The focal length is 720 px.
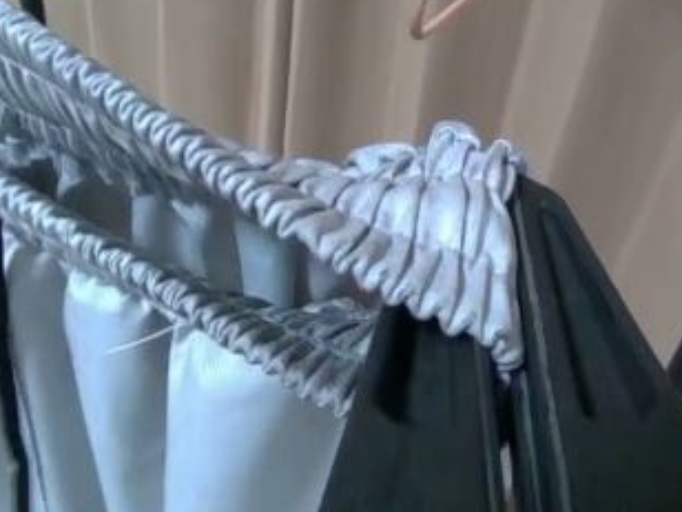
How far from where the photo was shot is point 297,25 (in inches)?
31.97

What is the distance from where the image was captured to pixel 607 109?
684mm

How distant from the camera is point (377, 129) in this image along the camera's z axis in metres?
0.887

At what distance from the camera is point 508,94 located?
0.749 m

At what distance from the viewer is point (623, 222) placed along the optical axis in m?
0.741

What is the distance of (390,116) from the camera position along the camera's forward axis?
85.1cm

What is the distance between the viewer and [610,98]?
2.223 ft

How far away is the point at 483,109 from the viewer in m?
0.765

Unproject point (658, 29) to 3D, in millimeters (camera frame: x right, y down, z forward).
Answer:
(289, -205, 617)

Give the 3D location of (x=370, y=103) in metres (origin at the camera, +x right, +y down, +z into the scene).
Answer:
(0.038, -0.183, 0.862)

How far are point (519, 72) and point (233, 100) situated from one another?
40.6 cm

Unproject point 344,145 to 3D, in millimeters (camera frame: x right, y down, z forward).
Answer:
(7, -138, 905)

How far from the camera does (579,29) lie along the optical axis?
0.665 metres
